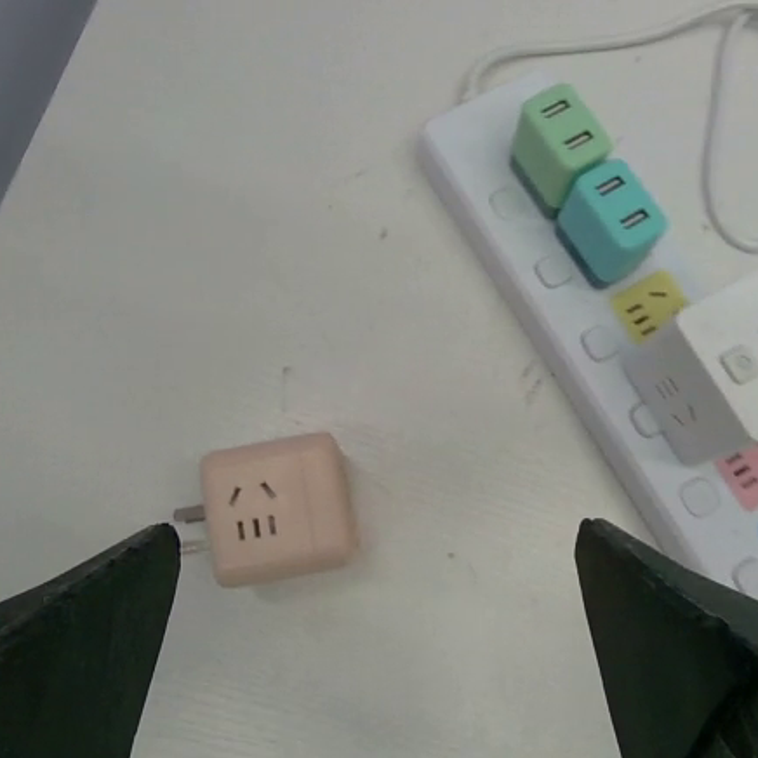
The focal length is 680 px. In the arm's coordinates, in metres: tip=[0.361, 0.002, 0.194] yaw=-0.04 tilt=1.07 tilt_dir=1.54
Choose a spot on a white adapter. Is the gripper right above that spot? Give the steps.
White adapter: at (755, 357)
Spot straight below the gripper: (394, 554)
Offset right in the image ≈ 0.137 m
Offset up in the image ≈ 0.071 m
Image right, in the arm's axes = (cos(yaw), sin(yaw)) = (cos(-0.04), sin(-0.04)) = (0.999, -0.040)
Image up, in the arm's axes = (-sin(yaw), cos(yaw)) = (0.040, 0.999)
Move = offset right × image right + offset up × image up = 0.137 × (0.999, -0.040) + 0.071 × (0.040, 0.999) = (0.140, 0.065) m
Goal = tip + move = (0.361, 0.002) + (0.140, 0.065) = (0.501, 0.067) m
Distance to move = √(0.140² + 0.065²) = 0.154 m
Lined up (within 0.02 m)? 0.154 ≥ 0.02, so no
